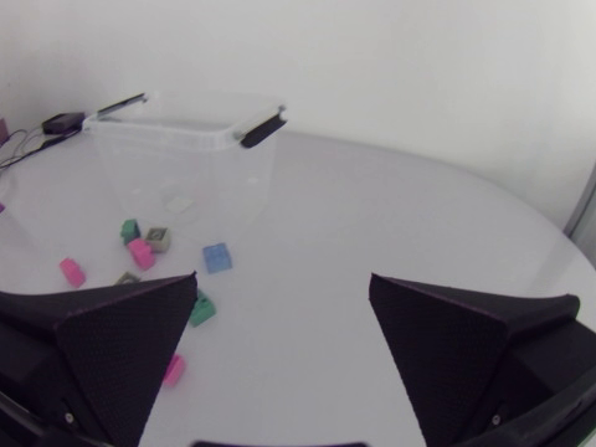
Between the container at <180, 149> and point <127, 194>, the one that comes first in depth is the container at <180, 149>.
The distance from the camera to point <215, 282> is 33.9 centimeters.
From where the picture was taken, point <138, 209> is about 40.8 centimeters away.
Along the camera's viewing axis, point <343, 435> is 20.2 centimeters out.
The z-distance from the camera to point <355, 114> is 67.6 centimeters.
Comparing how far point <232, 71> and point <337, 231> are from the camera, the nearer is point <337, 231>.
